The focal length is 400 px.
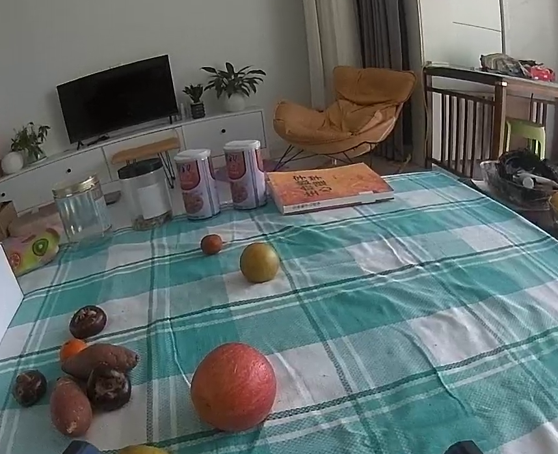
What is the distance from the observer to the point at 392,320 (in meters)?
0.402

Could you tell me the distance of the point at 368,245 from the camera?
55.3 centimetres

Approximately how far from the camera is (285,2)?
2833mm

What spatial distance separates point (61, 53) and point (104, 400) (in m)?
3.116

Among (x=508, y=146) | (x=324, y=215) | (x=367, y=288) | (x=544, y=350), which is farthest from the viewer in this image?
(x=508, y=146)

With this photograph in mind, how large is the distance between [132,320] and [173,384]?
0.456 ft

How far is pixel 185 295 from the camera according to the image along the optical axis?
490 millimetres

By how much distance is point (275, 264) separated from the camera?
493mm

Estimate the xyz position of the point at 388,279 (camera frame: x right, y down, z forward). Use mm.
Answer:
(134, 61, 476)

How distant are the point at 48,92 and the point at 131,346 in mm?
3013

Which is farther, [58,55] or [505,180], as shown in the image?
[58,55]

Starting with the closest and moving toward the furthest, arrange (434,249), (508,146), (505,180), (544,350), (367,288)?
(544,350), (367,288), (434,249), (505,180), (508,146)

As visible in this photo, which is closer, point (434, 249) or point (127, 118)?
point (434, 249)

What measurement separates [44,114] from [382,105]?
2432mm

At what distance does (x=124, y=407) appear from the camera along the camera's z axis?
322mm

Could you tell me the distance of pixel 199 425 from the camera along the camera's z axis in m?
0.298

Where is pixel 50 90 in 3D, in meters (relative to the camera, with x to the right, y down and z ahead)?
(-1.711, -1.168, 2.633)

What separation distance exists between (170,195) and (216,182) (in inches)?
3.54

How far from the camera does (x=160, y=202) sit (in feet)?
2.336

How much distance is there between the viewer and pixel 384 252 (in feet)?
1.759

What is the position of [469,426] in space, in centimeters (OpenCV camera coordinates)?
(15.7, 15.1, 26.6)

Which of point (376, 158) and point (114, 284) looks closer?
point (114, 284)

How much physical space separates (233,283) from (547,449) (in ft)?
1.310
